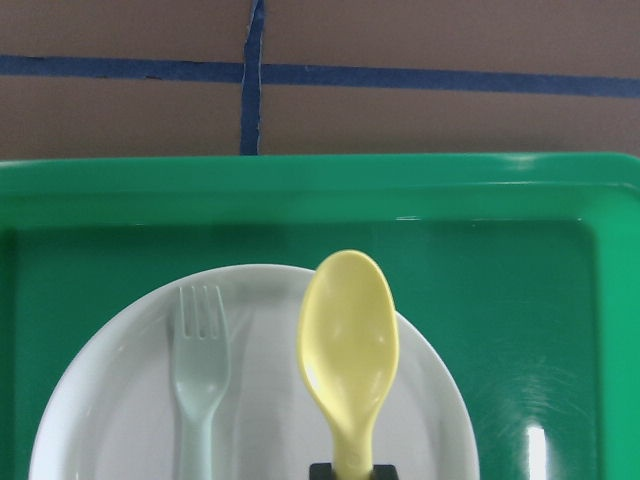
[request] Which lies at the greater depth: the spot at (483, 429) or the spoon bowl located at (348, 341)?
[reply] spot at (483, 429)
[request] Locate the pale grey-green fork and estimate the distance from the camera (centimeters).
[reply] (200, 370), 20.2 cm
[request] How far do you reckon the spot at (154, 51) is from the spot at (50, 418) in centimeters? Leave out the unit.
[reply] 16.9
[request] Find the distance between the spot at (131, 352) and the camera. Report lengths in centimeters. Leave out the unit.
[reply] 20.0
